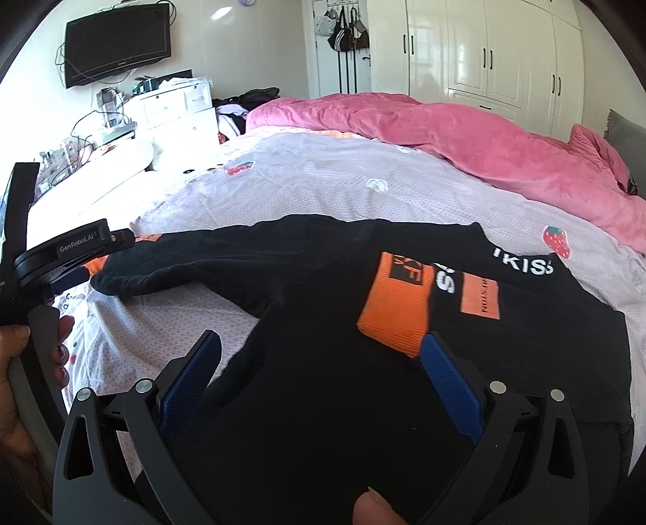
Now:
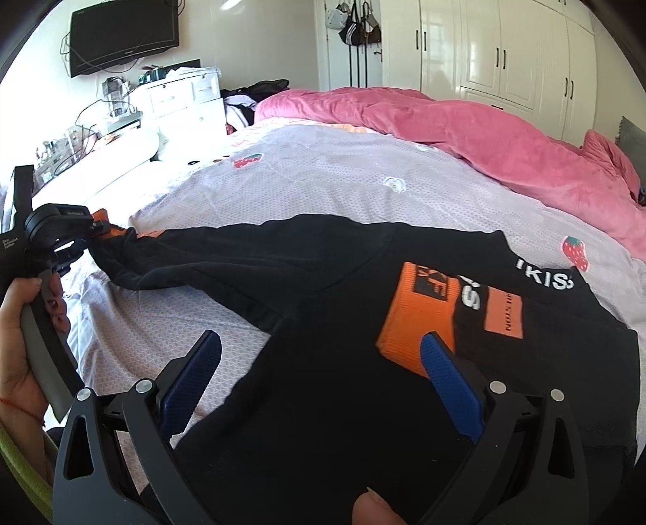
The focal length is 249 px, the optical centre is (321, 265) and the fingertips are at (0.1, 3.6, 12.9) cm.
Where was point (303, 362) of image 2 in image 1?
[289, 339]
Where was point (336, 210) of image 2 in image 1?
[322, 210]
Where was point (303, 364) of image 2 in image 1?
[290, 341]
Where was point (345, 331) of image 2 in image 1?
[328, 312]
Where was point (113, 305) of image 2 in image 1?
[118, 302]
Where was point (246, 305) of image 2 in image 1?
[239, 293]
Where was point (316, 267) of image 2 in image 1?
[302, 260]
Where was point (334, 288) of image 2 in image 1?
[317, 276]
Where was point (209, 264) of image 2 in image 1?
[205, 261]
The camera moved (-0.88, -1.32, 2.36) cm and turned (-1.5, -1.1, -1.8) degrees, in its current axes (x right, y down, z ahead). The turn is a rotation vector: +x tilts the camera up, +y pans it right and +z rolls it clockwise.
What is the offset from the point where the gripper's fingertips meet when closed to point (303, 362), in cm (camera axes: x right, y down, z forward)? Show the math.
Match in image 1: (289, 339)
Lens distortion: too large to triangulate
Estimated depth ≈ 14.2 cm
Right of the camera ≈ -1.1 cm
Down from the camera ≈ 5.9 cm
From the fingertips = (right, down, depth) − fingertips = (-1.1, 5.9, 14.2) − (0.1, 3.6, 12.9) = (-1.2, 2.3, 1.3) cm
Between the fingers? no
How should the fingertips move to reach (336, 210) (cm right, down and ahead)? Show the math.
Match in image 1: (322, 210)
Lens distortion: small
Corrected for the turn = (322, 210) rotated by (1.5, 1.1, 1.8) degrees = (329, 203)
Parallax in x = 329 − 336 = -7 px, too small to triangulate
Estimated depth ≈ 29.1 cm
Right of the camera = (x − centre x) × depth / focal length = (336 − 321) × 29.1 / 249 = 1.8 cm
Down from the camera = (y − centre y) × depth / focal length = (210 − 265) × 29.1 / 249 = -6.4 cm
From the fingertips = (right, down, depth) − fingertips = (1.8, -6.4, 29.1) − (0.1, 3.6, 12.9) = (1.7, -10.0, 16.2) cm
Between the fingers? no
